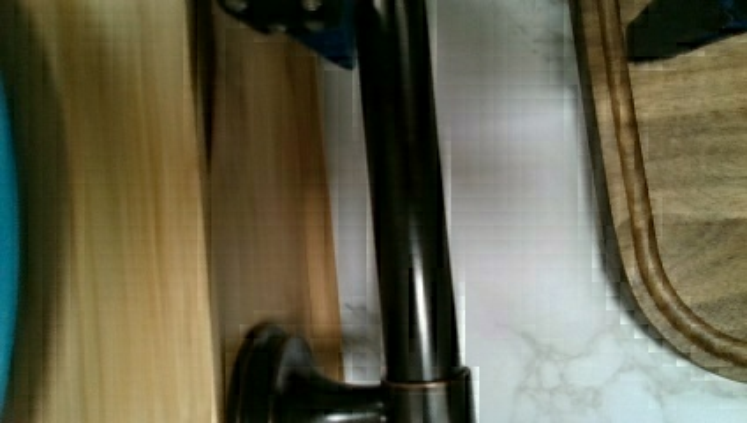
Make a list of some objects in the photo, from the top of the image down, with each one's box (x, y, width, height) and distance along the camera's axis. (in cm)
- wooden cutting board: [574, 0, 173, 382]; 21.2 cm
- black metal faucet: [220, 0, 254, 423]; 14.0 cm
- wooden cutting board: [0, 0, 340, 423]; 11.5 cm
- blue plate: [0, 79, 19, 333]; 9.4 cm

